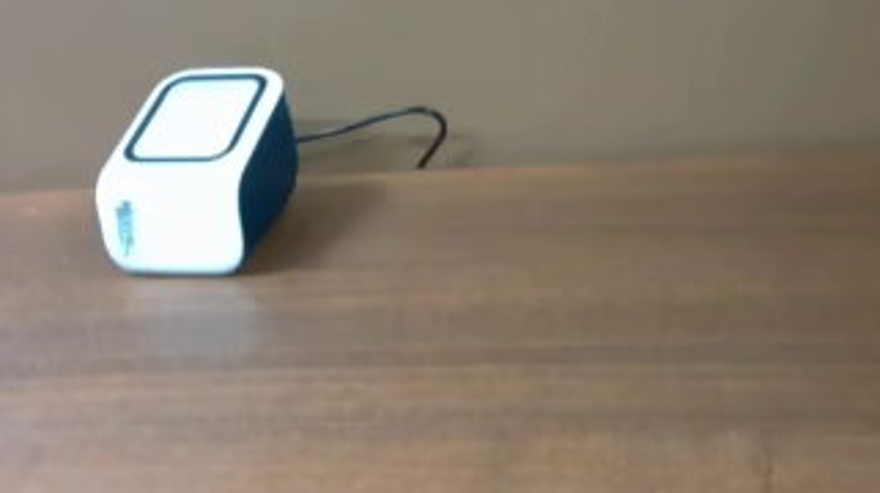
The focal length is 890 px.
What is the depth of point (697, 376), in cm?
40.4
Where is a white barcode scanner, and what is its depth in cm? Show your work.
Pixel: (198, 171)
Edge pixels: (102, 172), (294, 172)
Size in the image = 294 - 102 = 192 px
True size ≈ 11.0 cm
Depth = focal length × true size / size in the image = 890 × 11.0 / 192 = 51.0 cm
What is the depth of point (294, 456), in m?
0.376
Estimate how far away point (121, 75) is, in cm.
62.8
